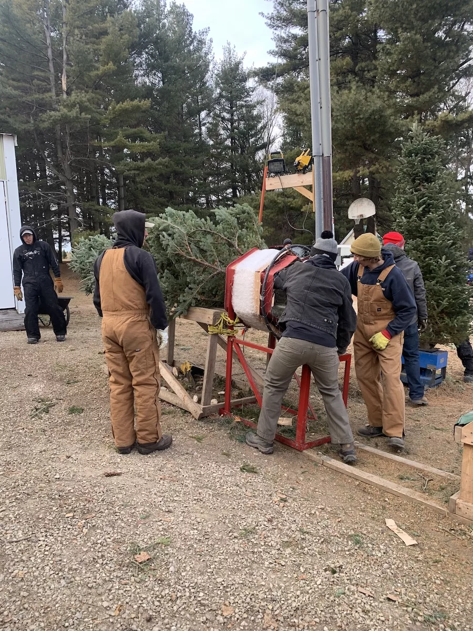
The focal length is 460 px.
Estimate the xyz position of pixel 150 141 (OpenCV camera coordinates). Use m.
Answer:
(-3.93, -7.91, 20.75)

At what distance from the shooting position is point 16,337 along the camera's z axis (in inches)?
356

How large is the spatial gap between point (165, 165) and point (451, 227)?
57.2 feet

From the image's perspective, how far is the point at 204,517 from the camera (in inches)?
121

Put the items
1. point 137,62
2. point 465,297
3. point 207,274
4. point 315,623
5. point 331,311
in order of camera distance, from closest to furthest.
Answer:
point 315,623 → point 331,311 → point 207,274 → point 465,297 → point 137,62

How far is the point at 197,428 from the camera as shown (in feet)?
15.4

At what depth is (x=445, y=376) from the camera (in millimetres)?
6984

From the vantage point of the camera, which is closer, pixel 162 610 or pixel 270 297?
pixel 162 610

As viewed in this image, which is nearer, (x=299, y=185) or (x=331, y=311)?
(x=331, y=311)

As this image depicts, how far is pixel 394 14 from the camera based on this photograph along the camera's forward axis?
1373cm

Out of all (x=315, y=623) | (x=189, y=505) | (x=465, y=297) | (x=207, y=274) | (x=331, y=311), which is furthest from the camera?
(x=465, y=297)

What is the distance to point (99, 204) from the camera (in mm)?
22875

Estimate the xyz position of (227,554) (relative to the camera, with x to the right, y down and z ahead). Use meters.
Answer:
(-0.05, 1.42, 2.71)

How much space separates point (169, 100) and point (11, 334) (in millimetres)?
16599

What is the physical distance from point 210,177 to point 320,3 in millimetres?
19191

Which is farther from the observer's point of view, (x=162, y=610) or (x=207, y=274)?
(x=207, y=274)

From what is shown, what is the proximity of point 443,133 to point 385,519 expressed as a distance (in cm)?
1369

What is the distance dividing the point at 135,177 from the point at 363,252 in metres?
19.4

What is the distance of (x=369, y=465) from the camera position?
4.02m

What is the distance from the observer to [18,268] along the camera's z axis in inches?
332

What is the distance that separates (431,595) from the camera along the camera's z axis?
2438 mm

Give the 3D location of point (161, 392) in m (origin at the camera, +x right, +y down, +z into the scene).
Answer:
(-0.90, 0.92, 5.43)

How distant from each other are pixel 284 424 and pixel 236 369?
2347 millimetres
